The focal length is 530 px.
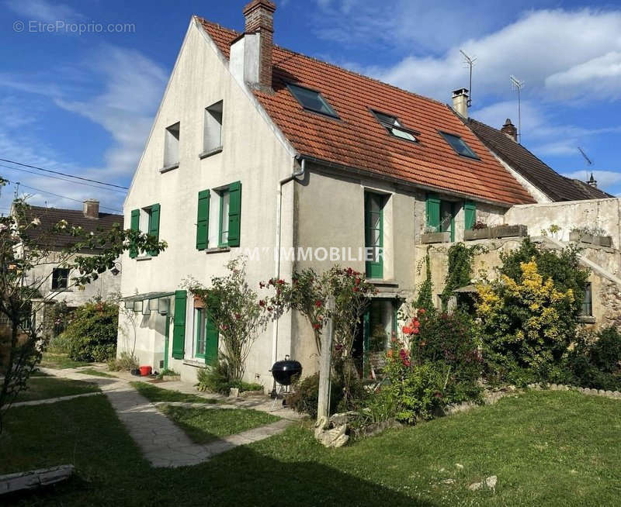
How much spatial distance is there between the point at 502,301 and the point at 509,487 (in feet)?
17.8

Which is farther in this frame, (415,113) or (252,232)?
(415,113)

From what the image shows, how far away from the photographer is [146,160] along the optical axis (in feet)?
56.3

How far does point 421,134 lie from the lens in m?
16.6

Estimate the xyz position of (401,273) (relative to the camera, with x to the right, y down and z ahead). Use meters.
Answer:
(2.32, 0.50, 13.48)

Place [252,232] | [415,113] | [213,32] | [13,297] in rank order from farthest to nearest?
1. [415,113]
2. [213,32]
3. [252,232]
4. [13,297]

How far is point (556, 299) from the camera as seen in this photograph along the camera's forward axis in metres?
9.88

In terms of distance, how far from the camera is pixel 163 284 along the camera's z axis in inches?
610

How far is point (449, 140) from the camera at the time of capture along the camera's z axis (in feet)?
58.2

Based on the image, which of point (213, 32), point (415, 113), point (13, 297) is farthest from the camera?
point (415, 113)

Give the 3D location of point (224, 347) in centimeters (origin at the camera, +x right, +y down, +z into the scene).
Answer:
(-204, 224, 1259)

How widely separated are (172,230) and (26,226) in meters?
8.41

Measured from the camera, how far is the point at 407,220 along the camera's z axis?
13719 mm

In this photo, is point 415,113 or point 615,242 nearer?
point 615,242

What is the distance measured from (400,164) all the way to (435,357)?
5.61m

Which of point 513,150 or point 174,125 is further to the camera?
point 513,150

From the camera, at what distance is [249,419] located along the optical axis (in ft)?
29.8

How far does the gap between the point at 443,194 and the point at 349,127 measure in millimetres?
3240

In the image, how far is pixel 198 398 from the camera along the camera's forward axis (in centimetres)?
1136

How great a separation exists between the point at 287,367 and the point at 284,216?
3277mm

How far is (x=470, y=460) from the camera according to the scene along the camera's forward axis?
648 centimetres

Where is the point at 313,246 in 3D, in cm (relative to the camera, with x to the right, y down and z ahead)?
(8, -14, 1161)

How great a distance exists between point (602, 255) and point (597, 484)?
7881mm
